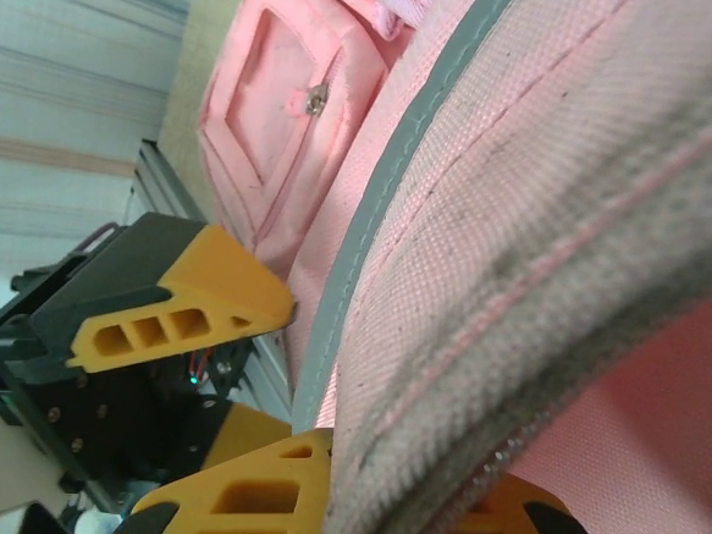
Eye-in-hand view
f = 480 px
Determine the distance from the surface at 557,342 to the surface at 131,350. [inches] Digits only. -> 5
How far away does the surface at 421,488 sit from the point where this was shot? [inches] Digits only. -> 2
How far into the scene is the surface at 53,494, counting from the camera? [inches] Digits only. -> 7
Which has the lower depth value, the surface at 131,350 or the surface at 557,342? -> surface at 557,342
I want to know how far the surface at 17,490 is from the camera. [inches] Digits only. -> 6
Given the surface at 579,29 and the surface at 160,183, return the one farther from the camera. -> surface at 160,183
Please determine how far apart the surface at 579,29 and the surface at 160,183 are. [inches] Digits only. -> 24
